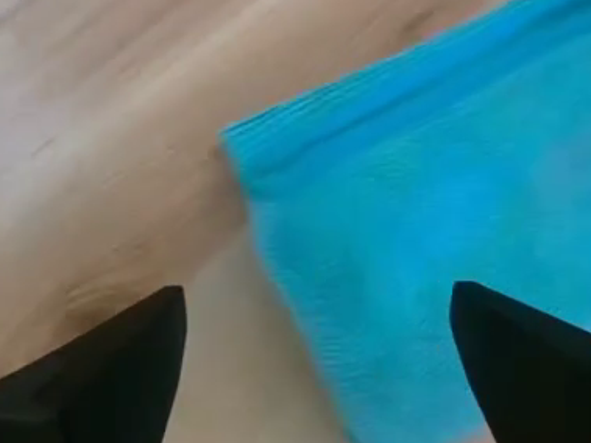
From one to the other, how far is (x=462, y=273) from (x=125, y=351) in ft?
0.363

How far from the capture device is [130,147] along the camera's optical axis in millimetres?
124

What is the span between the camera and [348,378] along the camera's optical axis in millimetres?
142

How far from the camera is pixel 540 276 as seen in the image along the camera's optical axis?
0.540ft

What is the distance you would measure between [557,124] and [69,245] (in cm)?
15.1

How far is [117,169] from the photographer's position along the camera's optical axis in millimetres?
123

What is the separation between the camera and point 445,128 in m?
0.153

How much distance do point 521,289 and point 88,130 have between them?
0.136 meters

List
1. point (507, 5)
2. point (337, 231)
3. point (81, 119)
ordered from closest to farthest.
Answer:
point (81, 119) → point (337, 231) → point (507, 5)

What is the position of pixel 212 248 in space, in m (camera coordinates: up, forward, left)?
(-0.007, 0.132, 0.022)

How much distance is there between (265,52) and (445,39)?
0.183 feet

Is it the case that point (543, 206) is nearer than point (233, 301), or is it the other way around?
point (233, 301)

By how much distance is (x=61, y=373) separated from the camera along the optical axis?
65mm

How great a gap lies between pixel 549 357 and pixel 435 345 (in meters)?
0.077

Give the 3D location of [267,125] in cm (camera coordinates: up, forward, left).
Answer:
(2.5, 13.4, 0.8)

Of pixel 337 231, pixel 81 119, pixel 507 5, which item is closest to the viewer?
pixel 81 119

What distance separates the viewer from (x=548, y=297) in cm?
16.6

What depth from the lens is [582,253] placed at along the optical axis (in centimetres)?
17.1

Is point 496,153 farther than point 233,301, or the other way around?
point 496,153

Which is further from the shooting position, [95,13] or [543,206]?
[543,206]

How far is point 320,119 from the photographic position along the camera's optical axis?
139mm

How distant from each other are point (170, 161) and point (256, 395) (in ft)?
0.217

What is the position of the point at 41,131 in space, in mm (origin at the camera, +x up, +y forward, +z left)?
(21, 117, 61)
